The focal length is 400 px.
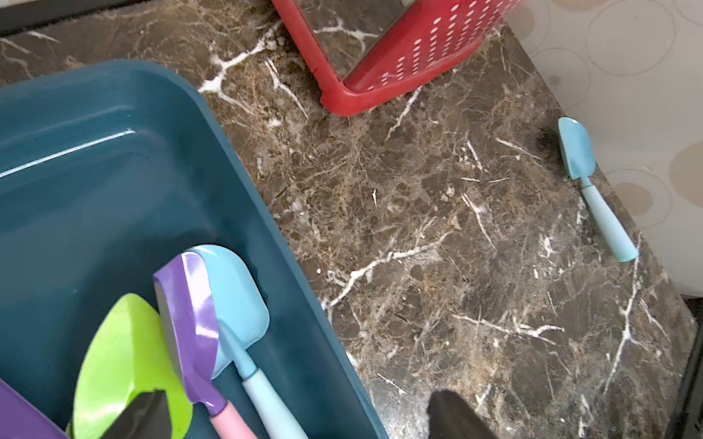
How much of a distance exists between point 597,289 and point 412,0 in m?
0.467

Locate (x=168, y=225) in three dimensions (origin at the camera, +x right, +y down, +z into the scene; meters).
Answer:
(-0.146, 0.004, 0.301)

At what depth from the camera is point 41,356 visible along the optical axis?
0.244 m

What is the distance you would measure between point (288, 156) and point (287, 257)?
133 millimetres

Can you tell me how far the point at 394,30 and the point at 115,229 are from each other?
0.265 meters

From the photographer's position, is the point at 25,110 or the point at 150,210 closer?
the point at 25,110

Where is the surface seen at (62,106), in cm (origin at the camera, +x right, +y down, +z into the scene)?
(-19.7, -7.2, 24.2)

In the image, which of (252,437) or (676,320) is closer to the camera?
(252,437)

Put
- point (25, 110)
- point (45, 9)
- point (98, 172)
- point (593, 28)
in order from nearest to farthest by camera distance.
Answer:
point (25, 110), point (98, 172), point (45, 9), point (593, 28)

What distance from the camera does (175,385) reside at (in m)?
0.268

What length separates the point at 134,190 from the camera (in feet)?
0.959

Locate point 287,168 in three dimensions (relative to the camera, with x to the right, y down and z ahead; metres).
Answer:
(-0.064, -0.047, 0.379)

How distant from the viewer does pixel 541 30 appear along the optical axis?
27.25 inches

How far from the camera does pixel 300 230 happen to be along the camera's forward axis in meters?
0.372

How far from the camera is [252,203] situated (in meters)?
0.276

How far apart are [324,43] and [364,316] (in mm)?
249

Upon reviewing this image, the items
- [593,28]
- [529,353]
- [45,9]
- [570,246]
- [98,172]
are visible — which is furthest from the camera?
[593,28]

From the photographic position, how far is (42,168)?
0.262 m

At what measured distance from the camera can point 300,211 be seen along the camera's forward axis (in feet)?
1.234

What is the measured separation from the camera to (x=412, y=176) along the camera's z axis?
462 mm

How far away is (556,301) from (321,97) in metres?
0.375

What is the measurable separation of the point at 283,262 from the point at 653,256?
2.133 feet
